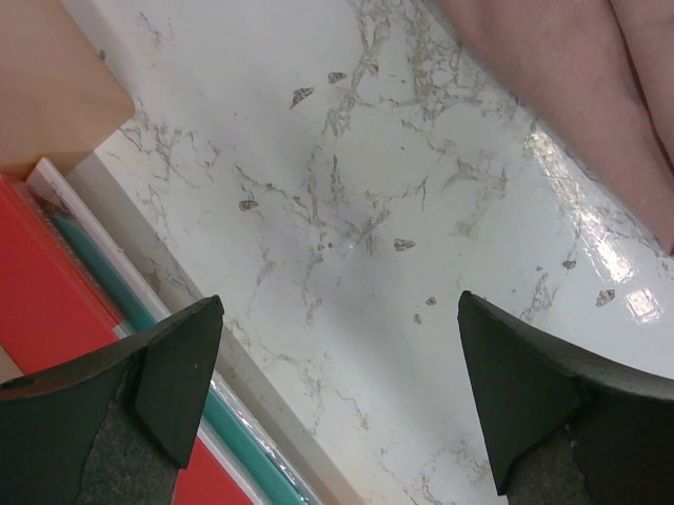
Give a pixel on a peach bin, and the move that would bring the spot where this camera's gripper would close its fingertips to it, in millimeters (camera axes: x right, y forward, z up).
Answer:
[53, 74], offset (-120, 22, 94)

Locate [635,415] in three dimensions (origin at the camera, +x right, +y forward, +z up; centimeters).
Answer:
(4.2, 5.9, -2.3)

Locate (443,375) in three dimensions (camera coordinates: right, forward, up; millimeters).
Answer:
(55, 225, -66)

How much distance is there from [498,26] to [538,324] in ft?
0.478

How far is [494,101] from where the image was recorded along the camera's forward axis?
0.196m

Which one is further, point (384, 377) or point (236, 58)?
point (384, 377)

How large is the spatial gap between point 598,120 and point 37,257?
0.870ft

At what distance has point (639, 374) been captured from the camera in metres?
0.079

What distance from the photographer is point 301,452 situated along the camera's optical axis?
0.809 feet

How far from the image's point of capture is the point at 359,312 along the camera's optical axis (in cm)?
22.5

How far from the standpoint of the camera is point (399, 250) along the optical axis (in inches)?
8.49

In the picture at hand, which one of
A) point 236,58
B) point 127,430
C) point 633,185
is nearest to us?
point 127,430

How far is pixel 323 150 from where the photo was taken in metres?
0.211

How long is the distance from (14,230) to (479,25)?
23.6 centimetres

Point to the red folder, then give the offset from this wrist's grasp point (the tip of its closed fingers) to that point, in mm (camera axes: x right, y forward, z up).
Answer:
(53, 305), offset (-140, 50, -7)

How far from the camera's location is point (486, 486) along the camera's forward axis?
0.235 metres

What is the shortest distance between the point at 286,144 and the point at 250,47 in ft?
0.168

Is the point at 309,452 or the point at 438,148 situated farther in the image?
the point at 309,452

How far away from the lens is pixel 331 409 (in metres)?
0.239
